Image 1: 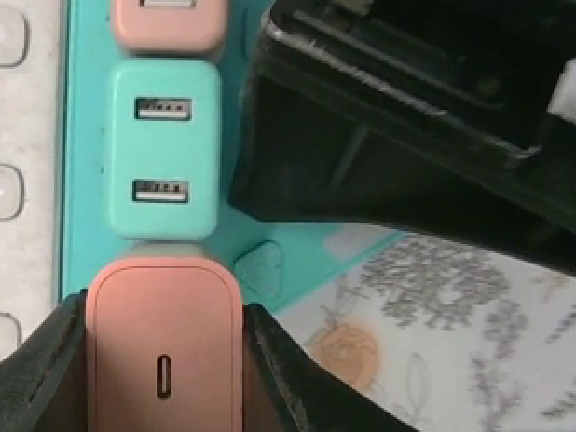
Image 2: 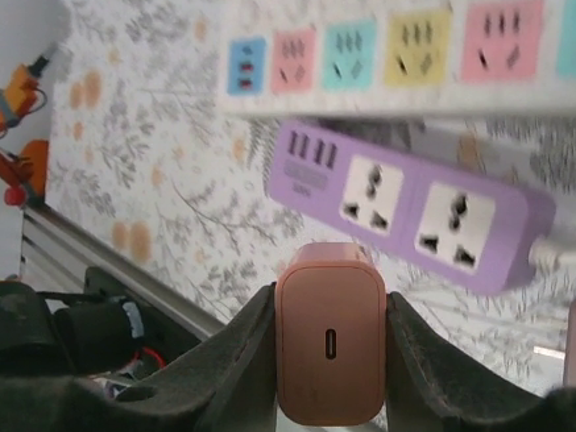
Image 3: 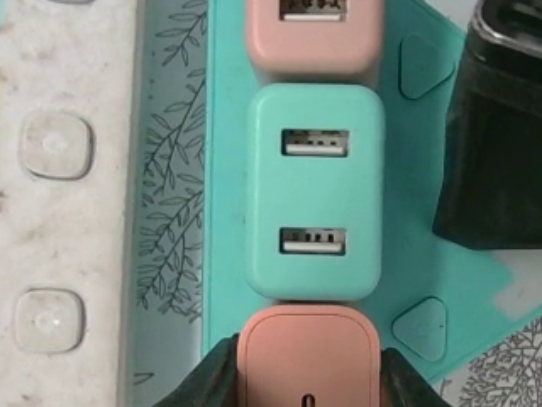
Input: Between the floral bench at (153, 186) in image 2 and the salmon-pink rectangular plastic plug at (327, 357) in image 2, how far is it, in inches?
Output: around 14.9 in
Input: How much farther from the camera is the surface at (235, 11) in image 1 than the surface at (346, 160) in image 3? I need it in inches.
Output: 3.0 in
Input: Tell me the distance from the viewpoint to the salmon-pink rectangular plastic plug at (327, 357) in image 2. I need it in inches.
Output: around 5.0 in
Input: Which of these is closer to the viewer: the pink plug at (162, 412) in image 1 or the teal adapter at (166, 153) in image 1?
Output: the pink plug
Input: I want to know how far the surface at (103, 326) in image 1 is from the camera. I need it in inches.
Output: around 4.9 in
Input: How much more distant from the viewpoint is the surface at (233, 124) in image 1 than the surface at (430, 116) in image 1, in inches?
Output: around 2.6 in
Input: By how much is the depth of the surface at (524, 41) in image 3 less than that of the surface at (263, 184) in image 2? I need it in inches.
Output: 11.1 in
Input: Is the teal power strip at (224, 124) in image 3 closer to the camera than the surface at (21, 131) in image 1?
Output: yes
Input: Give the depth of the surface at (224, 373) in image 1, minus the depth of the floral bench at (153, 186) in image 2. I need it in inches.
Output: -13.8 in
